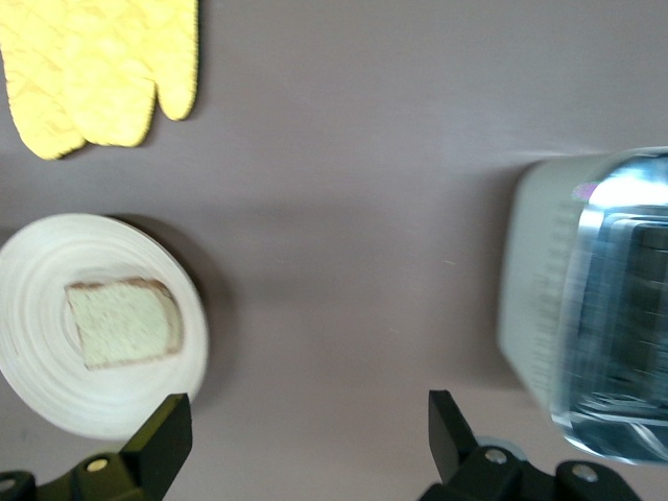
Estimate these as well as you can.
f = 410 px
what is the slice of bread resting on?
the slice of bread is on a round white plate.
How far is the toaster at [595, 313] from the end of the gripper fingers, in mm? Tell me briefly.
The gap from the gripper tips to the toaster at [595, 313] is around 248 millimetres.
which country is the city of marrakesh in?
marrakesh is in morocco.
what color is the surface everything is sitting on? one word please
gray
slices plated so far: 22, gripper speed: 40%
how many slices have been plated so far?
22 slices have been plated so far.
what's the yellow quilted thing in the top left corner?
an oven mitt
